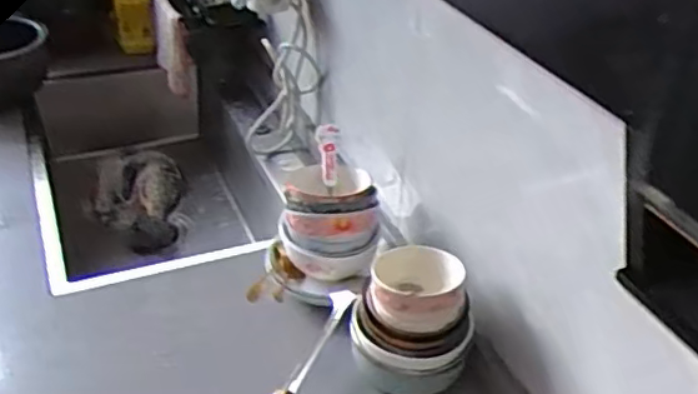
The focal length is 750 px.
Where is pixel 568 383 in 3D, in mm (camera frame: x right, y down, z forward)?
(229, 194, 787)

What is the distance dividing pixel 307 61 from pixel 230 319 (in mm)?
514

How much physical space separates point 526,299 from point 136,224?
92.8 centimetres

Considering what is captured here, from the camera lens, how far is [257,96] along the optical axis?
159.6cm

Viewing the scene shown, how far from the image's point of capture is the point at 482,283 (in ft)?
2.933

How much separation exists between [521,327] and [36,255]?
0.749 metres

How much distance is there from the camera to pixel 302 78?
4.401ft

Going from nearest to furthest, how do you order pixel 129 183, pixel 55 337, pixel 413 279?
pixel 413 279 < pixel 55 337 < pixel 129 183

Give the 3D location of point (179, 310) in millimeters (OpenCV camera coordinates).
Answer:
(-233, 156, 1033)

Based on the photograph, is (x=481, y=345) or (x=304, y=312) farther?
(x=304, y=312)

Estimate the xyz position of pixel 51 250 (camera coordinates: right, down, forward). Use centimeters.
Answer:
(-46.3, 8.4, 117.6)

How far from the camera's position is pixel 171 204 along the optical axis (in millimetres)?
1618

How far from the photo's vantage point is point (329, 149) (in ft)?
3.622

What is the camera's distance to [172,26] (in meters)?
1.642

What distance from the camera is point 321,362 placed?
0.900 metres

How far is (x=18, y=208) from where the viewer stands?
121.9 centimetres

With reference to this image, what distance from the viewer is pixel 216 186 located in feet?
5.137

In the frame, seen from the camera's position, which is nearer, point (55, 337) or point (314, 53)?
point (55, 337)

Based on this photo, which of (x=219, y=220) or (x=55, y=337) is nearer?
(x=55, y=337)

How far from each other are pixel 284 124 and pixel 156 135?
0.442m

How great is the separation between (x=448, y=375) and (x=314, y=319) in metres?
0.218

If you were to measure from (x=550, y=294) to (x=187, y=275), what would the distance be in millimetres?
533

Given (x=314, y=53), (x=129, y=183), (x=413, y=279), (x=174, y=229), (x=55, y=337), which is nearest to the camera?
(x=413, y=279)
